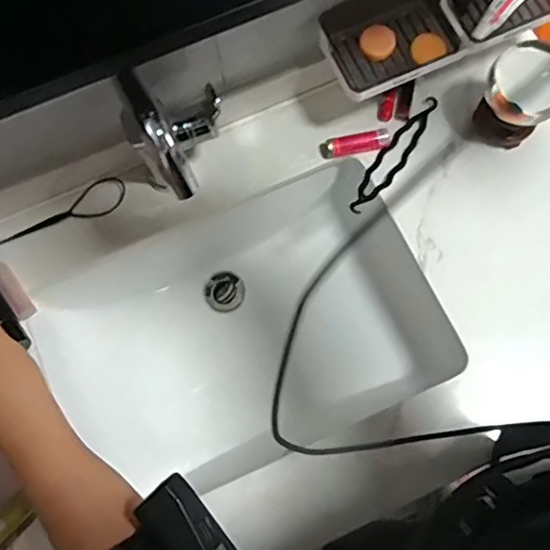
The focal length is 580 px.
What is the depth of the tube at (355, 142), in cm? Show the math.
Endpoints: (319, 152), (391, 137)
True size ≈ 8.9 cm
Size in the image = √((391 − 319)² + (152 − 137)²) = 74 px
Depth = focal length × true size ÷ size in the image = 580 × 8.9 ÷ 74 = 69.8 cm
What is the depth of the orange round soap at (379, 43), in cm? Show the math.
Endpoints: (358, 43), (396, 43)
True size ≈ 4.3 cm
Size in the image = 396 − 358 = 38 px
Depth = focal length × true size ÷ size in the image = 580 × 4.3 ÷ 38 = 65.6 cm
